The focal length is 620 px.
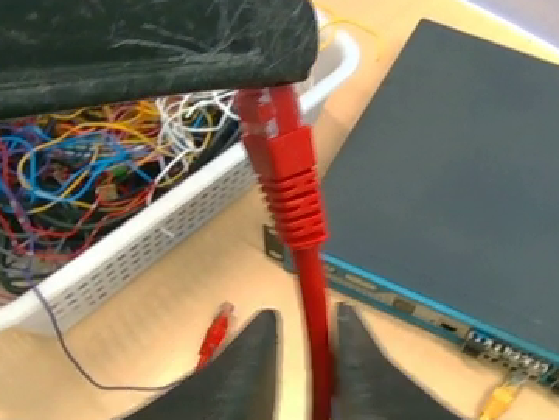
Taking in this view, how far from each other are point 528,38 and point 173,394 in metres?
0.646

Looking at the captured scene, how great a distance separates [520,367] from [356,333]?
338 millimetres

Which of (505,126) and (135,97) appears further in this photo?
(505,126)

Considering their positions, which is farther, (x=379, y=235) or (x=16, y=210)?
(x=379, y=235)

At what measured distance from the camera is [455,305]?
0.414m

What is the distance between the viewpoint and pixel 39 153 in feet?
1.415

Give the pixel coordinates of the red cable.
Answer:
(322, 402)

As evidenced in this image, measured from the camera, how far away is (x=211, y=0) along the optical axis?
9.5cm

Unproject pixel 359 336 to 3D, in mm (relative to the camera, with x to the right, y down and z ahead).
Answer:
(15, 24, 116)

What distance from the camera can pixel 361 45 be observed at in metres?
0.630

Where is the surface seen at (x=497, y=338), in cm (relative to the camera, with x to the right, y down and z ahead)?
(14.8, 8.7, 40.3)

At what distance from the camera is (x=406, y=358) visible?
0.436 meters

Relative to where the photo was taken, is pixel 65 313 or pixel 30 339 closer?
pixel 65 313

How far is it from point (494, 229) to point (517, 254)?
26 mm

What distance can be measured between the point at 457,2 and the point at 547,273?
1.209ft

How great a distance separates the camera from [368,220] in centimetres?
45.5

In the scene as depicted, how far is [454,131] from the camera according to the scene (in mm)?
504

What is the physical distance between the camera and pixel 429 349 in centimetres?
44.1
